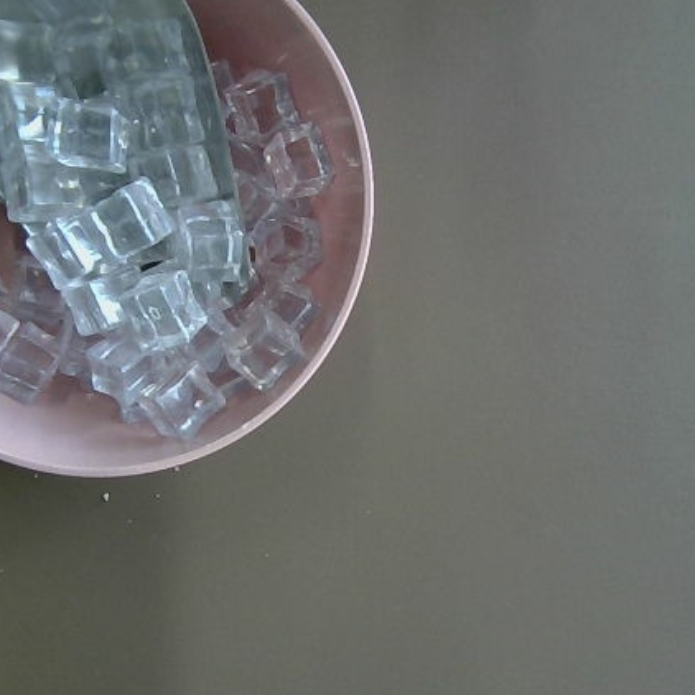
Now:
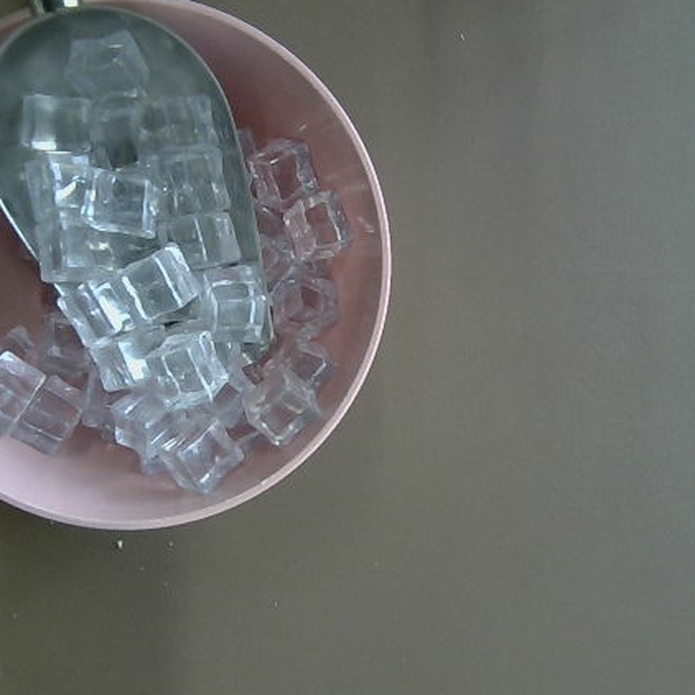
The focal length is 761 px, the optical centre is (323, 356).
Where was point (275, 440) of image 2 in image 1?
[259, 384]
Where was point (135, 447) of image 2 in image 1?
[114, 394]
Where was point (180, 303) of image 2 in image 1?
[152, 241]
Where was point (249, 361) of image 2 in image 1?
[230, 304]
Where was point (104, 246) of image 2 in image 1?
[74, 183]
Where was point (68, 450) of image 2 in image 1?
[46, 399]
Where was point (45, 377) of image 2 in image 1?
[18, 324]
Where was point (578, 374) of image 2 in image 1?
[574, 315]
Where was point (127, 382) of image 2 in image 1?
[102, 327]
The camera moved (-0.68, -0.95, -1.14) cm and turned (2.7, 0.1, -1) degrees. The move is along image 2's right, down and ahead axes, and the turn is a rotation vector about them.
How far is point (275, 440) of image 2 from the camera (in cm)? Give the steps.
Match in image 1: (259, 384)
Lens distortion: small
Corrected for the turn = (259, 384) rotated by (-2.7, -0.1, 1) degrees = (257, 419)
Disparity in y = 419 − 440 = -21 px
Pixels from centre = 419 − 356 = 63 px
Depth = (focal length × move down − pixels from centre × move ahead) ÷ disparity = (761 × (-0.95) − 63 × (-1.14)) ÷ (-21) = (-722.95 − (-71.82)) ÷ (-21) = -651.13 ÷ (-21) = 31.0 cm
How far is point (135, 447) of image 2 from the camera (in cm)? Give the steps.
Match in image 1: (114, 394)
Lens distortion: small
Corrected for the turn = (114, 394) rotated by (-2.7, -0.1, 1) degrees = (111, 426)
Disparity in x = 111 − 135 = -24 px
Pixels from centre = 111 − 323 = -212 px
Depth = (focal length × move right − pixels from centre × move ahead) ÷ disparity = (761 × (-0.68) − (-212) × (-1.14)) ÷ (-24) = (-517.48 − 241.68) ÷ (-24) = -759.16 ÷ (-24) = 31.6 cm
